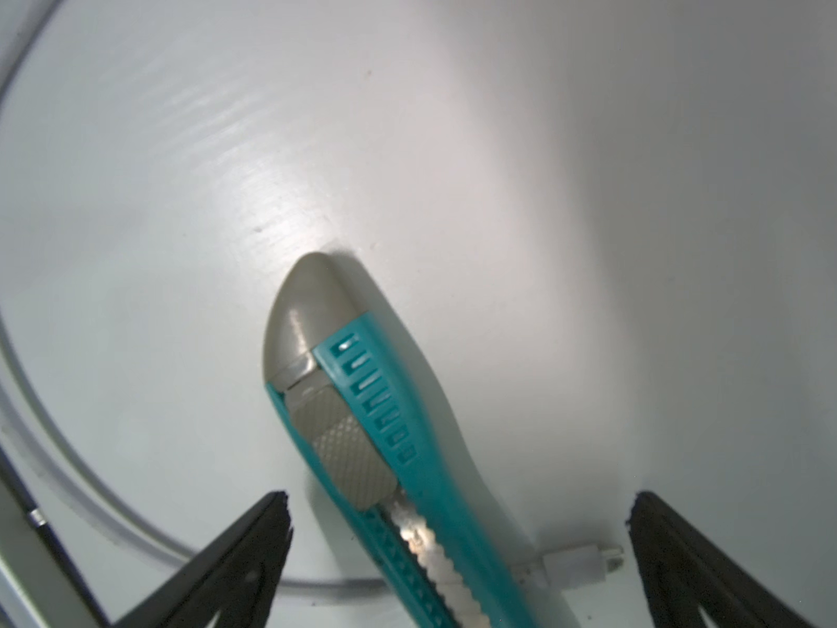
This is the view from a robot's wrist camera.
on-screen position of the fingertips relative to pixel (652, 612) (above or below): above
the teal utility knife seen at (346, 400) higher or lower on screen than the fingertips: higher
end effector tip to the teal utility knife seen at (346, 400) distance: 42mm
